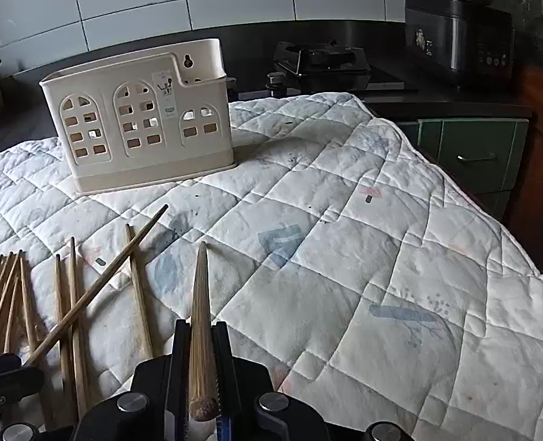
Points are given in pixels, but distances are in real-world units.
Point (114, 257) and point (367, 438) sit about 277 millimetres from each other.
The distance from the camera to point (114, 257) is 295 millimetres.
Relative to the camera, point (68, 218) sits at a depth of 344 millimetres.
